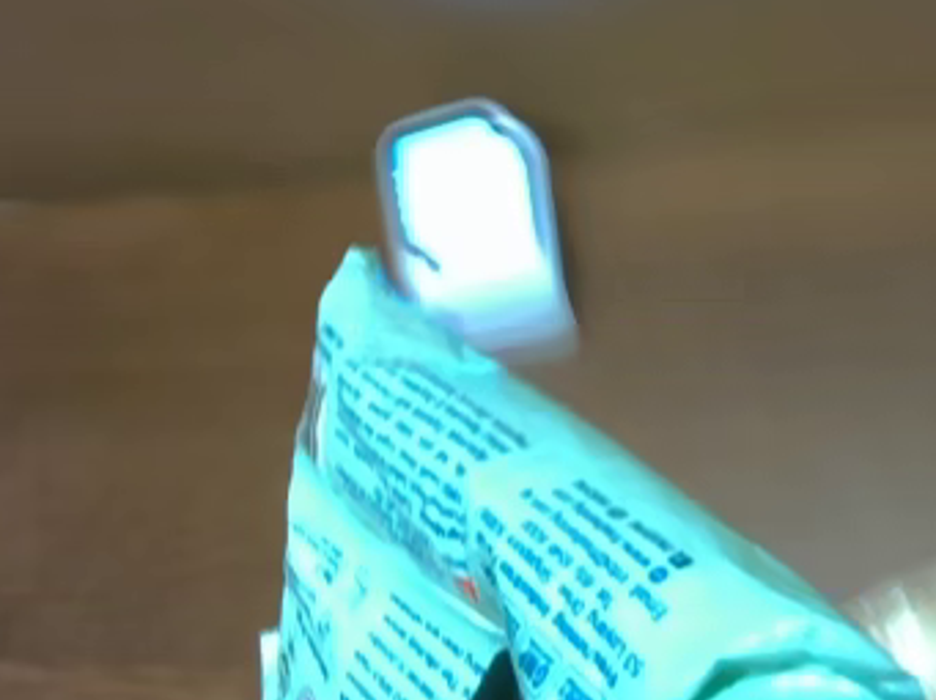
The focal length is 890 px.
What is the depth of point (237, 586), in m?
0.541
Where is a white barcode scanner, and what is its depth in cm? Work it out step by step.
Location: (465, 185)
Edge pixels: (390, 247), (553, 219)
Apparent span = sqrt((553 - 390)^2 + (247 - 219)^2) = 165 px
True span: about 10.3 cm
Distance from the camera = focal length * true span / apparent span = 890 * 10.3 / 165 = 55.6 cm
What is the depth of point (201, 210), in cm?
72.3
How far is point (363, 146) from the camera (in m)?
0.683
